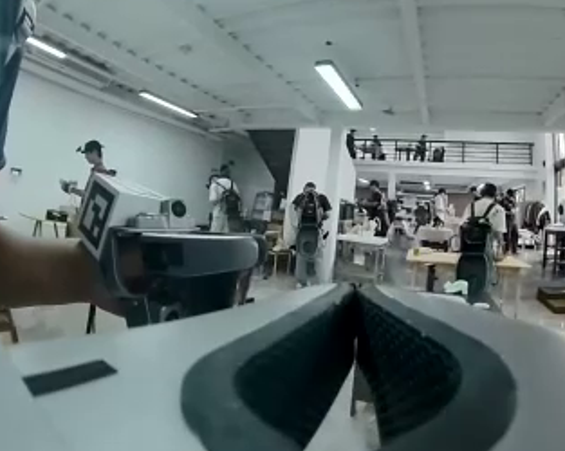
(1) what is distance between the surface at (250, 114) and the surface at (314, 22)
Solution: Best guess: 3.20 m.
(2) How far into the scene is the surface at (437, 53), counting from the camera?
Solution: Its depth is about 1.97 m.
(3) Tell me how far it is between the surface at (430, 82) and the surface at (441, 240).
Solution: Approximately 2.81 m.
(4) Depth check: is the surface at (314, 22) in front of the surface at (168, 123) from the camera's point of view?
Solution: yep
